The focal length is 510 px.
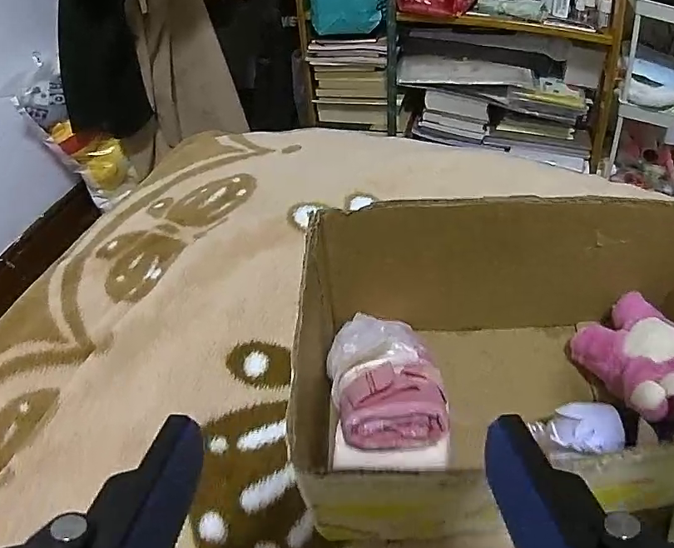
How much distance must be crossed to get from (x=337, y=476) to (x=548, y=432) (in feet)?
0.397

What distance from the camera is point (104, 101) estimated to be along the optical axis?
979 millimetres

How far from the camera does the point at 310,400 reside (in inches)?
8.35

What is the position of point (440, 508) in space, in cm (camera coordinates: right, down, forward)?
(4.5, 10.1, 20.3)

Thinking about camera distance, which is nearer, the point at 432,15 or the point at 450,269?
the point at 450,269

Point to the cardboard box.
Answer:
(534, 238)

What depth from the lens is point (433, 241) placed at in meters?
0.281

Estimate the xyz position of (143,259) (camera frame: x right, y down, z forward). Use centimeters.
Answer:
(-17.8, -1.4, 44.9)

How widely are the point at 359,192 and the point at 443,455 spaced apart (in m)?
0.322

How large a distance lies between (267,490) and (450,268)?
0.166m

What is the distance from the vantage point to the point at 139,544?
0.073 m

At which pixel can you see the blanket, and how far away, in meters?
(87, 380), 0.331 meters

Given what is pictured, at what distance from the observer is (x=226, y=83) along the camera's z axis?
108.3 centimetres

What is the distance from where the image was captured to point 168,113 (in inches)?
43.63

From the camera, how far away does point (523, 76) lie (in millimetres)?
1028

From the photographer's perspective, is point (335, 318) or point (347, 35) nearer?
point (335, 318)

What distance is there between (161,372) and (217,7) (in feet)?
3.214

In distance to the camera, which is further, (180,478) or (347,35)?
(347,35)

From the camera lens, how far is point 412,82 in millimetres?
1078
